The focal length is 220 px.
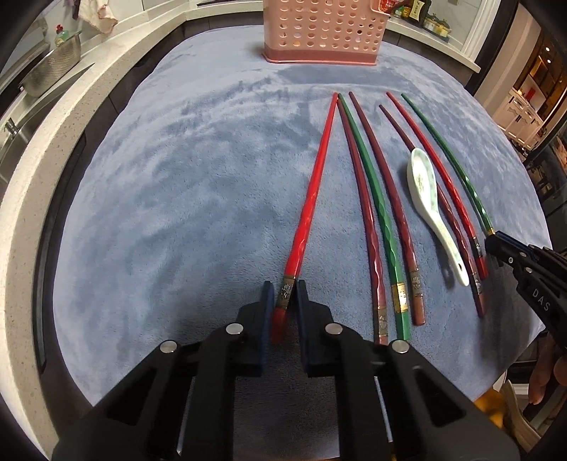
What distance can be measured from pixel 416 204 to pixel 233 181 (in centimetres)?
14.3

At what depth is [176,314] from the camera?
116 mm

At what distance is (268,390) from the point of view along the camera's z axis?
0.101 m

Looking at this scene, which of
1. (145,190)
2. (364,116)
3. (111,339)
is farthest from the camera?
(364,116)

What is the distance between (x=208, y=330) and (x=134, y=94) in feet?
1.143

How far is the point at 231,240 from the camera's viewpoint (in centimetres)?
13.5

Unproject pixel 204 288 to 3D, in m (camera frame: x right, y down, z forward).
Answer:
(-0.048, 0.036, 0.123)

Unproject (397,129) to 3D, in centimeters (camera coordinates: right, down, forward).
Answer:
(12.0, -10.5, 18.9)

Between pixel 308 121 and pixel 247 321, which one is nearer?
pixel 247 321

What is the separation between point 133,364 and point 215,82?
29.4 centimetres

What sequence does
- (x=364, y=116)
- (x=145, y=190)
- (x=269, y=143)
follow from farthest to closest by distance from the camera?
(x=364, y=116)
(x=269, y=143)
(x=145, y=190)

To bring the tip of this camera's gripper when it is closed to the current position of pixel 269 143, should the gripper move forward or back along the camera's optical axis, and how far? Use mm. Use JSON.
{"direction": "forward", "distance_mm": 37}

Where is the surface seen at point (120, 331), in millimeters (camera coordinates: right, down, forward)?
(-113, 70, 107)

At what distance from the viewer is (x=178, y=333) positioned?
111 mm

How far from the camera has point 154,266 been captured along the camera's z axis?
12.6 centimetres

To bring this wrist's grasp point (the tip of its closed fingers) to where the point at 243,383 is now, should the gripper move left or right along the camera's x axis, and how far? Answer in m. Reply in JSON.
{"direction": "left", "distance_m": 0.023}

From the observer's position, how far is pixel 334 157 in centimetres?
16.7

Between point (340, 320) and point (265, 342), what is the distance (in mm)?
67

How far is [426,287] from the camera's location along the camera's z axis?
0.129 m

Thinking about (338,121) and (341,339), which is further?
(338,121)

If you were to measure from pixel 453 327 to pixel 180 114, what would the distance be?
0.312 meters

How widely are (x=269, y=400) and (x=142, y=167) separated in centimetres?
19.7

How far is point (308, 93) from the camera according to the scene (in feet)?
0.667

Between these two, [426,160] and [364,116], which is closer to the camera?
[426,160]

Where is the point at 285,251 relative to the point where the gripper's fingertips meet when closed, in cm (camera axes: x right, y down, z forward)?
(0.1, -2.1, 0.4)

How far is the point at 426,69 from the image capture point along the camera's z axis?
0.967ft

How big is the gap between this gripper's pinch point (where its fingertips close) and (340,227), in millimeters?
55
